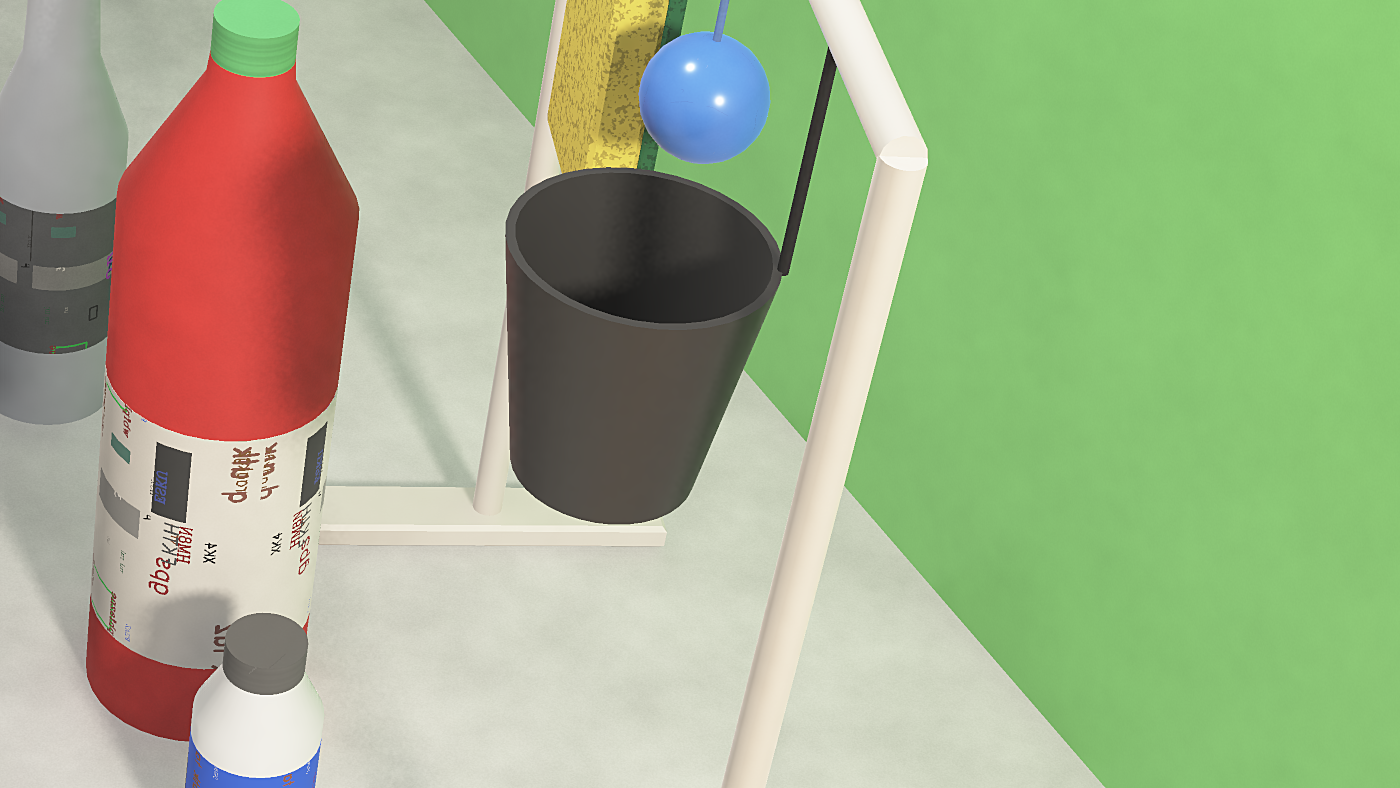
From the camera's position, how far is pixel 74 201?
125.6 centimetres

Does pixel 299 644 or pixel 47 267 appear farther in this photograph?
pixel 47 267

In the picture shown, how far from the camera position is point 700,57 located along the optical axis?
3.092 ft

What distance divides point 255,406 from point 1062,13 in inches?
14.16

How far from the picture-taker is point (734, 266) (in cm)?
89.8

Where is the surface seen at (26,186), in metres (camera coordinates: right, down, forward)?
(-0.285, -0.088, 1.249)

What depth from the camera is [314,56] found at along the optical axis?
1612 millimetres

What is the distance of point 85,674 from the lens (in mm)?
1204

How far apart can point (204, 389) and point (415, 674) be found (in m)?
0.209

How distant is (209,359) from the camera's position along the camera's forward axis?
3.508 feet

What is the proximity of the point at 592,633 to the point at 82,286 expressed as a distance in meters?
0.269

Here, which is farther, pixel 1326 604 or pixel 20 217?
pixel 20 217

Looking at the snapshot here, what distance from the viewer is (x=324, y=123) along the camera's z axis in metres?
1.561

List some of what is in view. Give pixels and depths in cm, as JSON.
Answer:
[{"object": "cup", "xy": [616, 379], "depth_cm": 85.2}]

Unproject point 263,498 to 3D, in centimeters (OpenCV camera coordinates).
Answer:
(-16.5, 3.9, 111.6)

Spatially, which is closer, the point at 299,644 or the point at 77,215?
the point at 299,644

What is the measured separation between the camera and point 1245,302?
3.674ft

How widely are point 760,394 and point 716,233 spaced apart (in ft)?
1.767
